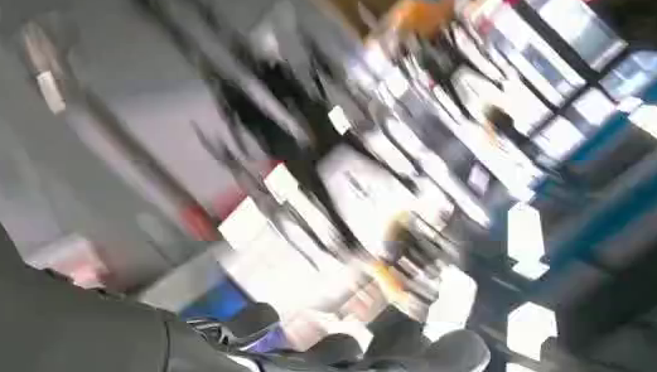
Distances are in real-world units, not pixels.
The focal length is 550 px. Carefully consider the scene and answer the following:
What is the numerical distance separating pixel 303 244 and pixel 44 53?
3.797 ft

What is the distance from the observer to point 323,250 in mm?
2147

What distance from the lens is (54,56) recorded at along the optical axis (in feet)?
6.427

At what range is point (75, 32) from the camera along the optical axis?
2041mm

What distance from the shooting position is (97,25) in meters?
2.082

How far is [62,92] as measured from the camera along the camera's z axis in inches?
78.19

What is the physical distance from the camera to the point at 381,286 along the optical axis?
211.8cm

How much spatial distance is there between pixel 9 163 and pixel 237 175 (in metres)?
0.938

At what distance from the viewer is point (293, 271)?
2137 mm

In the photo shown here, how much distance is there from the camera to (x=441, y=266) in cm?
212.0

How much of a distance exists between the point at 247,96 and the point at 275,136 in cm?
20.6

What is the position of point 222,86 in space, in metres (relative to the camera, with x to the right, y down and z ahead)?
(-0.434, -0.409, 2.271)

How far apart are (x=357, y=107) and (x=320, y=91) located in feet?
0.545

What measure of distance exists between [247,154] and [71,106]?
672mm

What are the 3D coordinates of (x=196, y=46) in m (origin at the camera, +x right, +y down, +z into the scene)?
(-0.542, -0.574, 2.268)

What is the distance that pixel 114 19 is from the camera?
2113 mm

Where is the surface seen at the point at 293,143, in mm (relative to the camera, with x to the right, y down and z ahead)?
(-141, -173, 2229)
